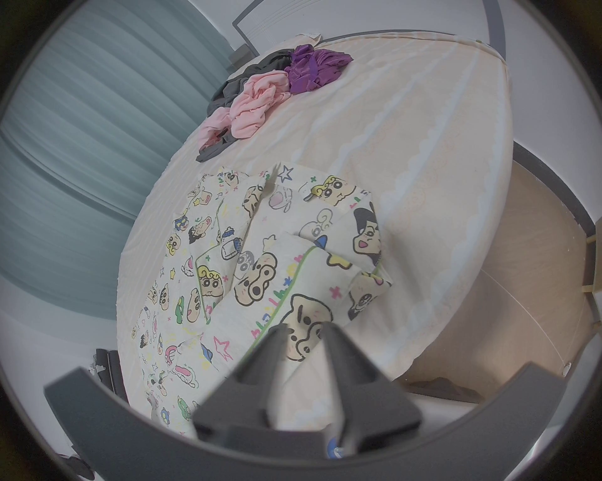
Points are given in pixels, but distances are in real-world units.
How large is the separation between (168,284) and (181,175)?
0.450 m

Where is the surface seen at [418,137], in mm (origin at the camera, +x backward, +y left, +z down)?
(-140, -135, -118)

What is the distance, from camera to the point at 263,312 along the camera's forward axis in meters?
0.117

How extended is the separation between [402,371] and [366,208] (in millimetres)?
142

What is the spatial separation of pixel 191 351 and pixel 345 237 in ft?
0.761

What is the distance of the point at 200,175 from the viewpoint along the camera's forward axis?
1.121 ft

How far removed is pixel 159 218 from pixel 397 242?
0.699 meters

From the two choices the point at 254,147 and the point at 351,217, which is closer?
the point at 351,217

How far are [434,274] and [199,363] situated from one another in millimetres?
273

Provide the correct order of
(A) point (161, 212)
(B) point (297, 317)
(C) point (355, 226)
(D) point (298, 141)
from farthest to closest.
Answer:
(A) point (161, 212) > (D) point (298, 141) > (C) point (355, 226) > (B) point (297, 317)

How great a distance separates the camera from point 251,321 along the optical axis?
0.119 metres

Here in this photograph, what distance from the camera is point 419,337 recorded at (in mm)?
97

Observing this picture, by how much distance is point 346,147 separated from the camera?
178mm

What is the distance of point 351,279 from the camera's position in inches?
3.69

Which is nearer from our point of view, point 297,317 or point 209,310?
point 297,317

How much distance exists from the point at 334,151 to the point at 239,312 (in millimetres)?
203

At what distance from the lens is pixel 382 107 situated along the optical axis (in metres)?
0.178

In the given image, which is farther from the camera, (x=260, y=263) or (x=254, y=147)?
(x=254, y=147)

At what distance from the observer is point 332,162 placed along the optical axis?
17.9 centimetres

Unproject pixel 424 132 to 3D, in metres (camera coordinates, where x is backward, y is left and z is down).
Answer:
(-0.139, -0.144, -0.126)

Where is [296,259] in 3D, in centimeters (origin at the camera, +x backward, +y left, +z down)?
(-12.1, 0.3, 1.4)

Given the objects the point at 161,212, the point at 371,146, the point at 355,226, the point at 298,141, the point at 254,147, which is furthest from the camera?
the point at 161,212

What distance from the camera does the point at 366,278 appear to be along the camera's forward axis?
10.3 centimetres
